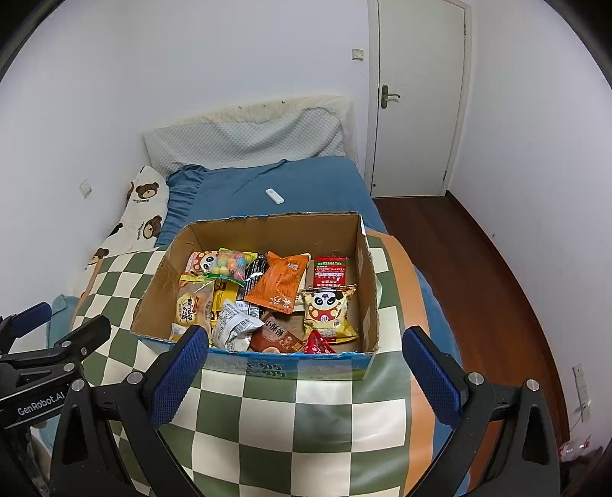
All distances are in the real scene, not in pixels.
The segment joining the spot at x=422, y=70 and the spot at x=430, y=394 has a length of one hundred ninety-eight centimetres.
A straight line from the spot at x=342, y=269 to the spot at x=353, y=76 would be one hundred fifty-five centimetres long.
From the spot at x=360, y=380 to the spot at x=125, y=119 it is one hundred ninety-six centimetres.
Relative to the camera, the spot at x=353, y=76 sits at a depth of one hundred twenty-seven centimetres.
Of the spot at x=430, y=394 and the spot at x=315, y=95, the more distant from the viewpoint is the spot at x=315, y=95.
